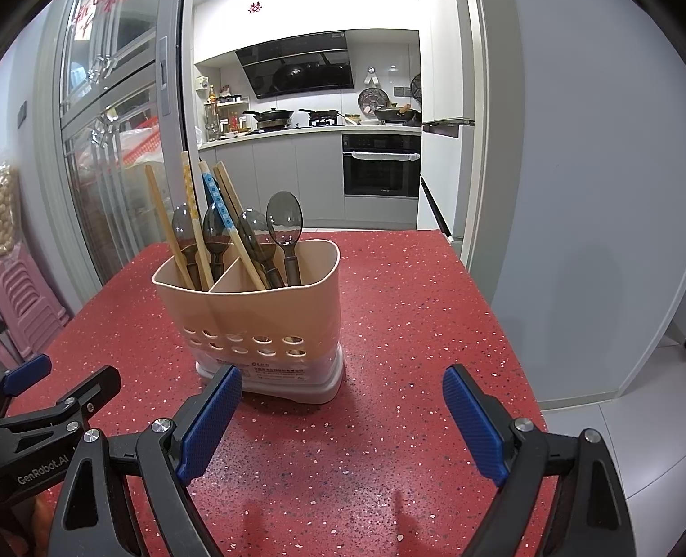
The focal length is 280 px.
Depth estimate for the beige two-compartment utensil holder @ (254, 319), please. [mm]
189
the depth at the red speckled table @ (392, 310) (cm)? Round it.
36
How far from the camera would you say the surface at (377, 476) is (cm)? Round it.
18
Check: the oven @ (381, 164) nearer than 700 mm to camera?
No
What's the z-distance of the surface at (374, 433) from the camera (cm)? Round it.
21
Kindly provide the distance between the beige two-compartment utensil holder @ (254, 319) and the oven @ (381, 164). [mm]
1826
